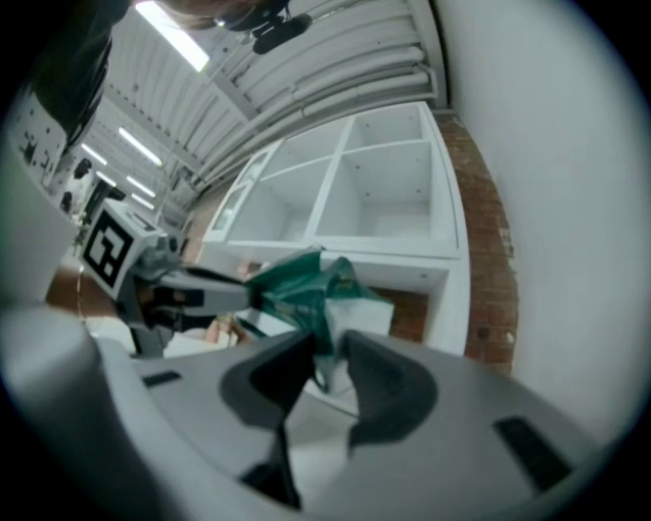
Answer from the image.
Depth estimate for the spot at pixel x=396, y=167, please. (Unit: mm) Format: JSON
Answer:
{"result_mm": 394}
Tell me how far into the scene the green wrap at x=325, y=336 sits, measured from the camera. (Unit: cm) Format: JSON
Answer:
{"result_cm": 11.0}
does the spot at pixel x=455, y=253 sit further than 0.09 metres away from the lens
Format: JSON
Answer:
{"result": true}
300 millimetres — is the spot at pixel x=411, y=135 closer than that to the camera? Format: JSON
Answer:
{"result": false}
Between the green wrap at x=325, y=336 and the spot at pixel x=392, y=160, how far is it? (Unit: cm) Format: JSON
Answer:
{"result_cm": 48.0}
